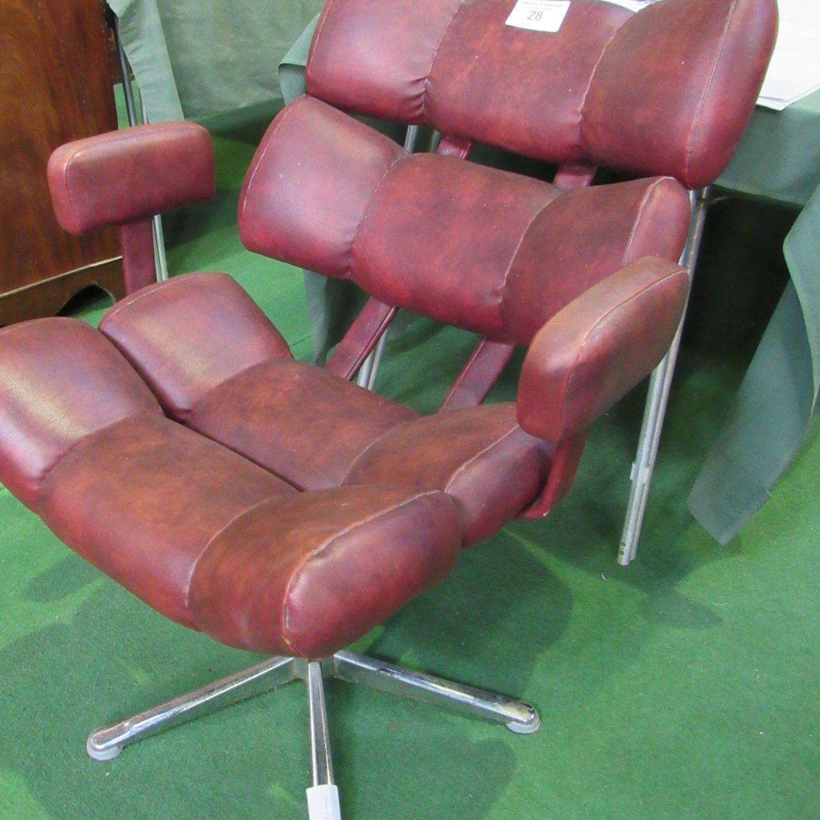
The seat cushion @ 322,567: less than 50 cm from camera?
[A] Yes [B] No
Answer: [B] No
